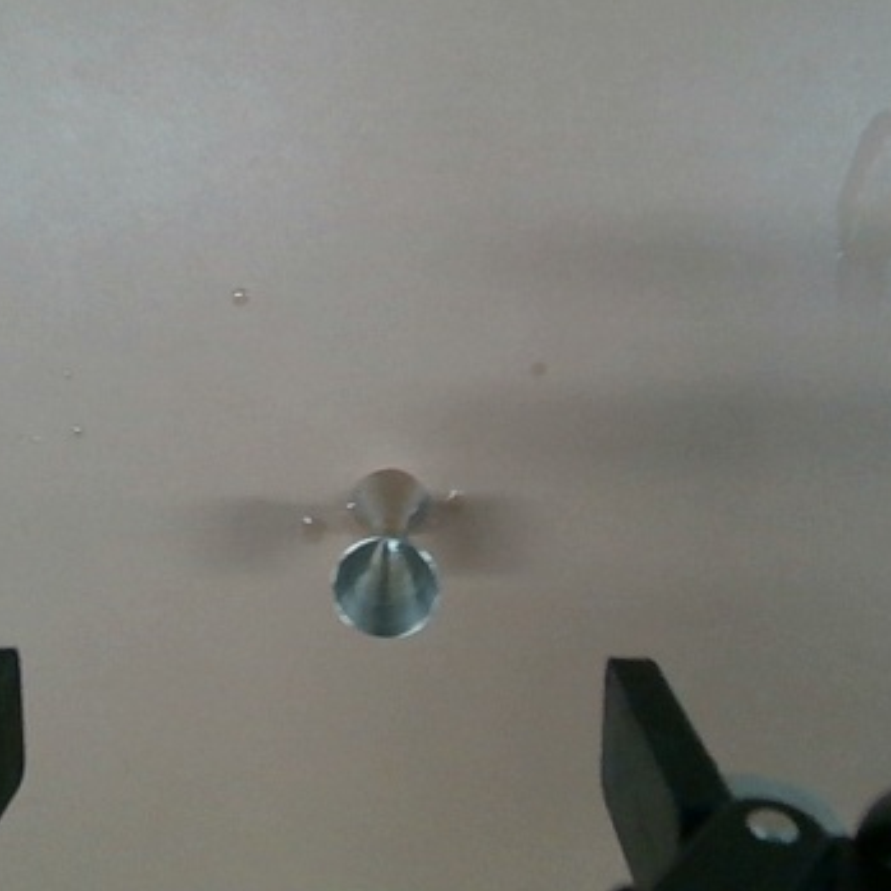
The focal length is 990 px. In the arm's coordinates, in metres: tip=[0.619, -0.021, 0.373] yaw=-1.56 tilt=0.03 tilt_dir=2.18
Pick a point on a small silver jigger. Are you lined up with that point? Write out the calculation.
Small silver jigger: pixel (389, 570)
Spot straight below the gripper: (374, 373)
Gap right in the image ≈ 0.008 m
Gap up in the image ≈ -0.077 m
Image right, in the arm's axes = (cos(yaw), sin(yaw)) = (cos(-1.56), sin(-1.56)) = (0.011, -1.000)
Image up, in the arm's axes = (-sin(yaw), cos(yaw)) = (1.000, 0.011)
Move = gap right · image right + gap up · image up = 0.008 · (0.011, -1.000) + (-0.077) · (1.000, 0.011) = (-0.077, -0.009) m
New position = tip + move = (0.619, -0.021) + (-0.077, -0.009) = (0.542, -0.030) m
Distance to move = √((-0.077)² + (-0.009)²) = 0.078 m
Lined up (within 0.02 m)? 0.078 ≥ 0.02, so no
